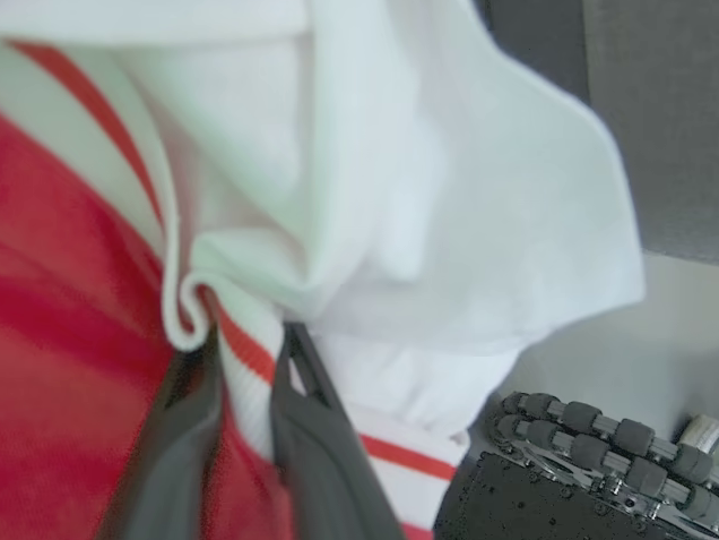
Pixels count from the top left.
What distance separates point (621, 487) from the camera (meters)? 0.361 m
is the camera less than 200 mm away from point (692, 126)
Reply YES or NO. NO
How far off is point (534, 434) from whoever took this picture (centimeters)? 39.6 cm
